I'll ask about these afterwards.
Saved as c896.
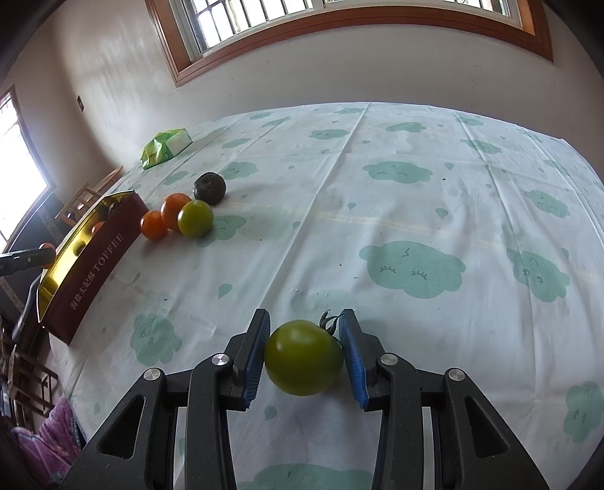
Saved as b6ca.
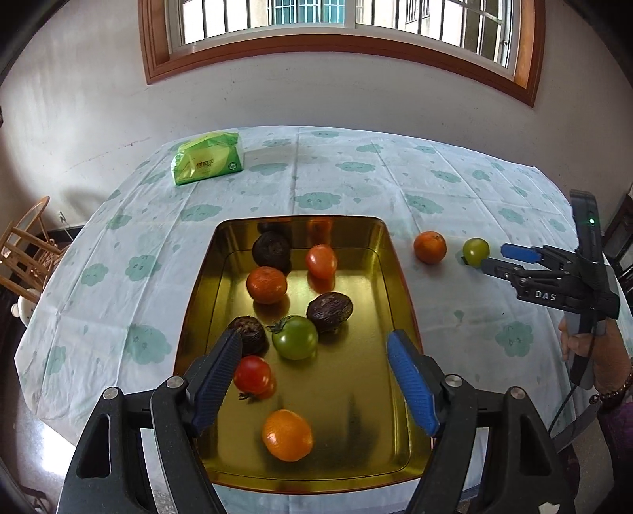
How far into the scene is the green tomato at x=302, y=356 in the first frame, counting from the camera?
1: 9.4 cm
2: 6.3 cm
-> 1: 9.4 cm
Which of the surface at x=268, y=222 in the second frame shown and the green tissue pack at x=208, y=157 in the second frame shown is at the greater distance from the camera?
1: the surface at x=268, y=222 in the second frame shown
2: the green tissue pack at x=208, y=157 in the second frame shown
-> 2: the green tissue pack at x=208, y=157 in the second frame shown
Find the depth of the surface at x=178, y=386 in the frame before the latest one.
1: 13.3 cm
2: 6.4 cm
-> 2: 6.4 cm
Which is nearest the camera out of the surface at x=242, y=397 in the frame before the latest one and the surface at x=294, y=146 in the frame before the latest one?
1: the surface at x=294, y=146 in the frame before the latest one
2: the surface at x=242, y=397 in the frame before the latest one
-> 2: the surface at x=242, y=397 in the frame before the latest one
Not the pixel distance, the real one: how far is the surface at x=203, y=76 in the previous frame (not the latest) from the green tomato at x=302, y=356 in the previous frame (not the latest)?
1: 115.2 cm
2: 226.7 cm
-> 1: 115.2 cm
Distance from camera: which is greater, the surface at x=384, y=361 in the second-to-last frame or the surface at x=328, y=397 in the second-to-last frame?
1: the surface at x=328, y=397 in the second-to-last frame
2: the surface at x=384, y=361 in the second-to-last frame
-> 1: the surface at x=328, y=397 in the second-to-last frame
